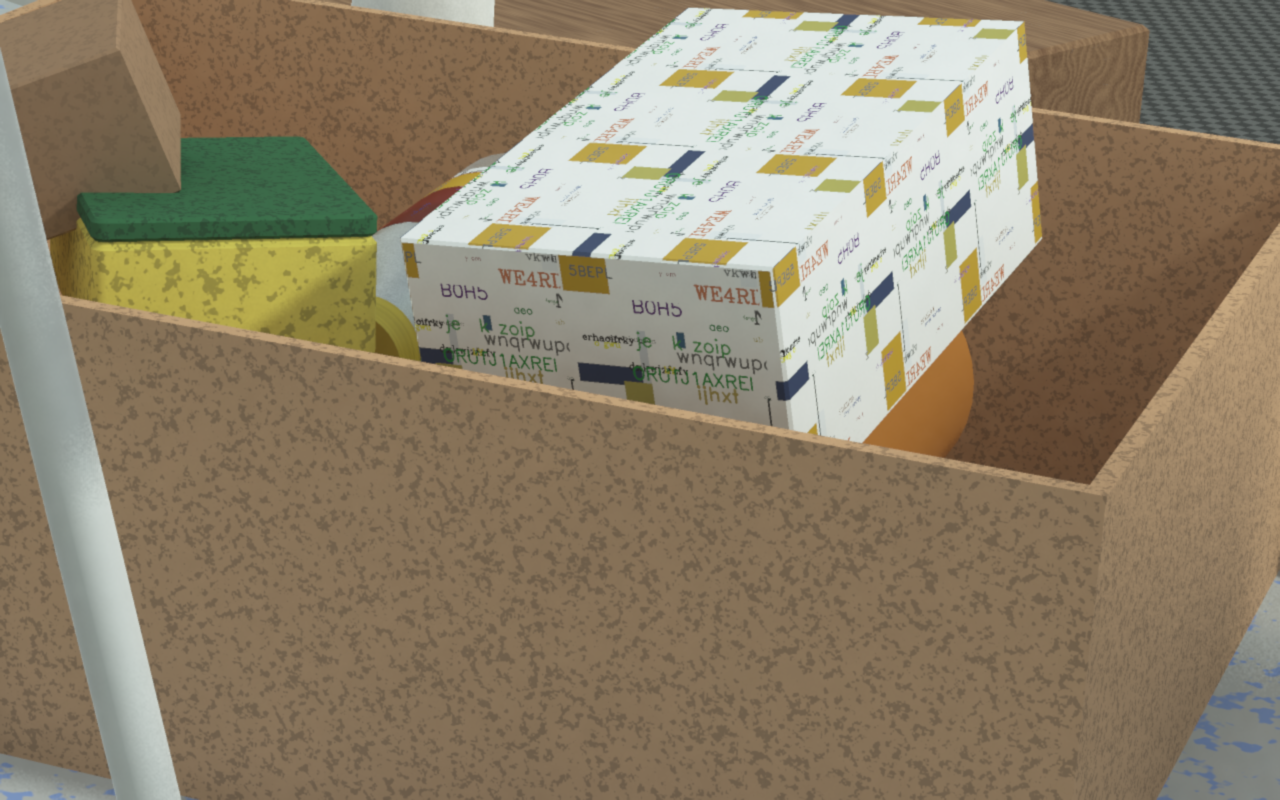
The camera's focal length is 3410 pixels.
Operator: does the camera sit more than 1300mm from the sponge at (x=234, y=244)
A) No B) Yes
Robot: A
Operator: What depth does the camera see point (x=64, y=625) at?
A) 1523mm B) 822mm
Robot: B
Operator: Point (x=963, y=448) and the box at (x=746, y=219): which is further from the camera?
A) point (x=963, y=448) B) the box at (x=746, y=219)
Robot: A
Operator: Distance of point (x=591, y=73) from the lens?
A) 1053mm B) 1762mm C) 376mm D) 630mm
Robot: A
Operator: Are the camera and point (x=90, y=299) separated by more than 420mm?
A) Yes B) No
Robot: A
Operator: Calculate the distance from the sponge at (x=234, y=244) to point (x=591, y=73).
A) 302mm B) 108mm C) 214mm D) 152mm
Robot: C
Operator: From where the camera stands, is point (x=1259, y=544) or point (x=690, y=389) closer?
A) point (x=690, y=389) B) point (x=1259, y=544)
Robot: A
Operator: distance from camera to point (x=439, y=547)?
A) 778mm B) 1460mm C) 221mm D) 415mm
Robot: A
